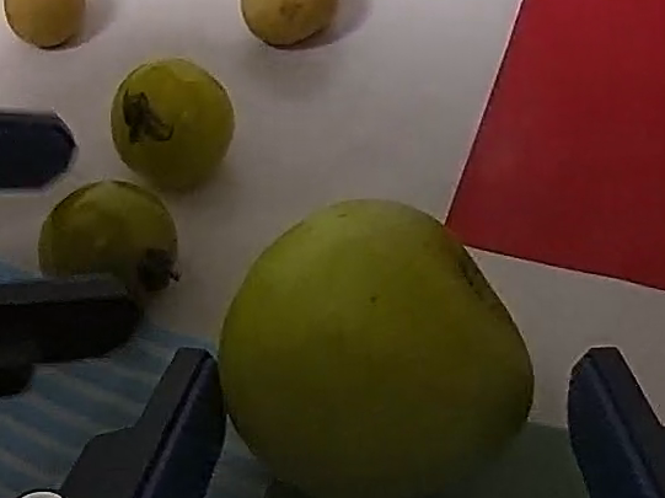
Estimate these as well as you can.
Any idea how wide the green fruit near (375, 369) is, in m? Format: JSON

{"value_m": 0.043}

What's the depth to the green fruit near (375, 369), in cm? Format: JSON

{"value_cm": 9.8}

